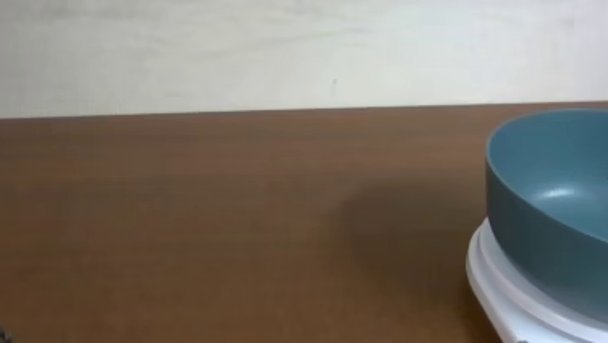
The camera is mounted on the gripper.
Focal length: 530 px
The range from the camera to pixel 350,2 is 575 mm.
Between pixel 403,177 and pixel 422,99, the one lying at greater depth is pixel 422,99.
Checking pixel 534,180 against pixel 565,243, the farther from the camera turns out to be pixel 534,180.
